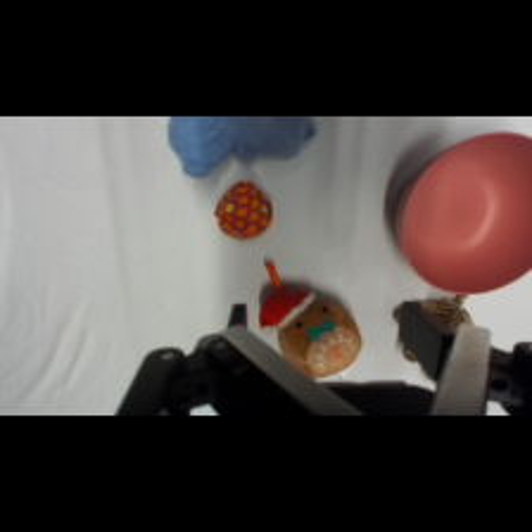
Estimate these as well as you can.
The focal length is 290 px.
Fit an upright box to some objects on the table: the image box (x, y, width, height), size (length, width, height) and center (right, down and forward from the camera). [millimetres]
- gingerbread plush toy: [259, 261, 104, 119]; [142, 84, 83]; [49, 74, 369] mm

